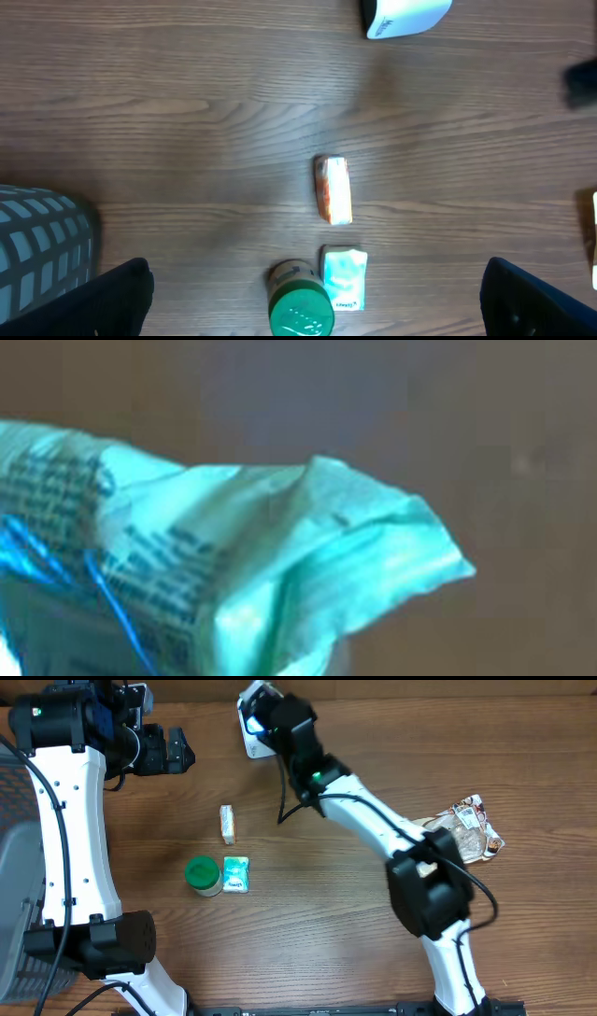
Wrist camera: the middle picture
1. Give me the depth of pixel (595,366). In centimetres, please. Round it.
Pixel (595,366) is at a depth of 23 cm.
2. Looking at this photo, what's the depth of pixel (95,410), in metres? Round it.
Pixel (95,410) lies at roughly 0.30 m from the camera.
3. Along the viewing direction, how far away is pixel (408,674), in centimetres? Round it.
Looking through the camera, pixel (408,674) is about 31 cm away.
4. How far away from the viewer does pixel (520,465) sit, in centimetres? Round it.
Pixel (520,465) lies at roughly 25 cm from the camera.
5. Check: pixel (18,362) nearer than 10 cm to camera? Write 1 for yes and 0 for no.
0
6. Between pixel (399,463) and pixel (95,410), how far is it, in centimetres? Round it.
The direct distance between pixel (95,410) and pixel (399,463) works out to 14 cm.
